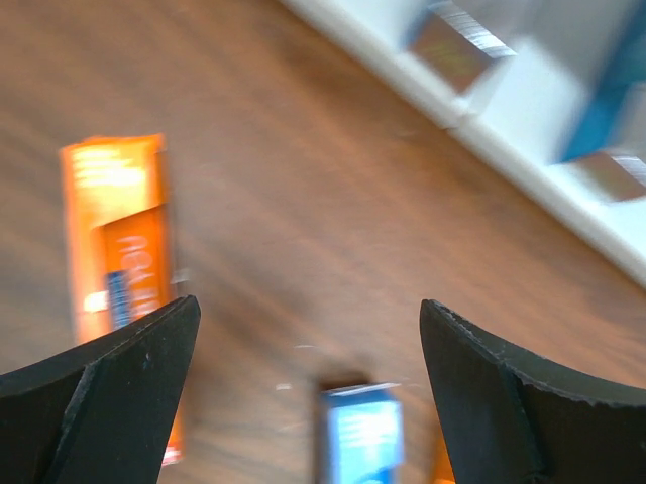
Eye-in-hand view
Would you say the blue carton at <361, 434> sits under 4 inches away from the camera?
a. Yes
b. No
b
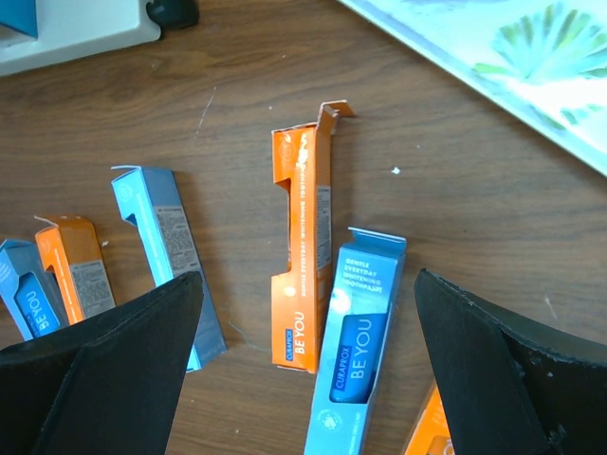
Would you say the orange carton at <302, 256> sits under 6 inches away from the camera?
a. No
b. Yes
a
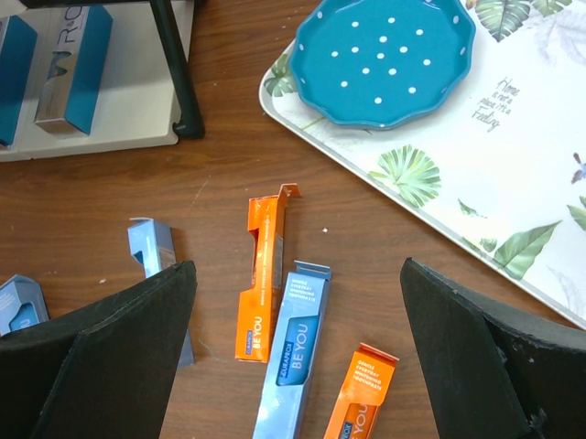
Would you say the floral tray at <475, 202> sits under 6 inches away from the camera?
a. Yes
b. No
b
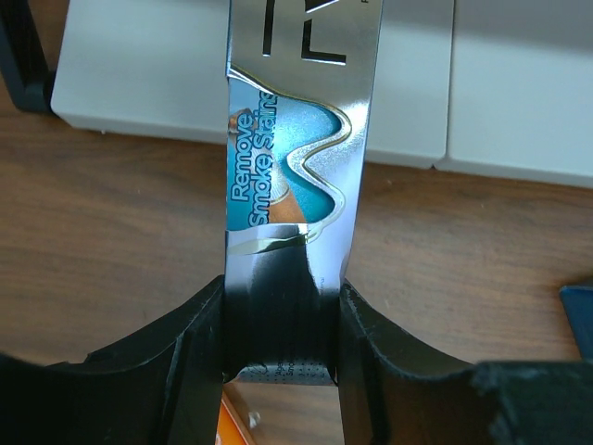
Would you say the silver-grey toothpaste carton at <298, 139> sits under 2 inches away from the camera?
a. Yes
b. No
b
